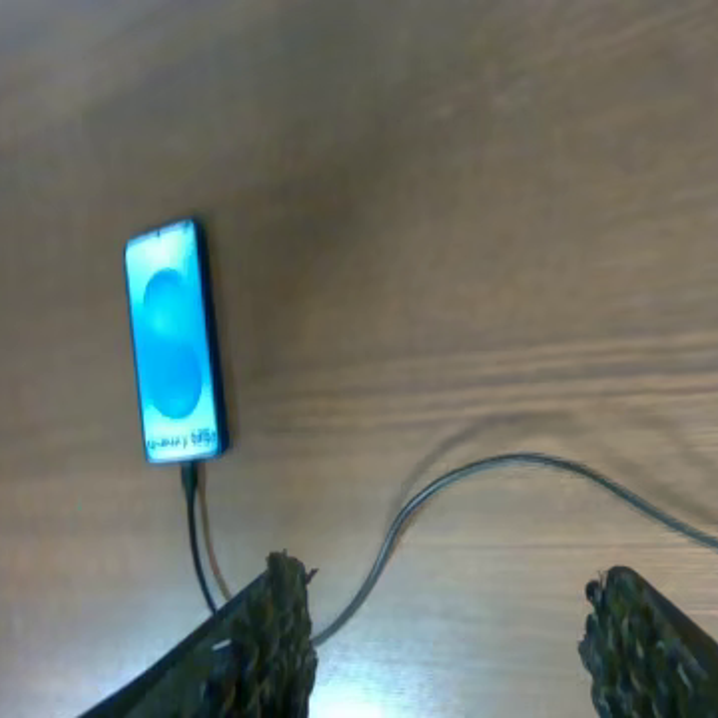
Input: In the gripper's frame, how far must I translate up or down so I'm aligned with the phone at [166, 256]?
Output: Down 1.9 inches
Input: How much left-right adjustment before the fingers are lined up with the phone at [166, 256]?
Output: Left 8.0 inches
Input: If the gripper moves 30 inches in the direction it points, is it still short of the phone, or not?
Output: No
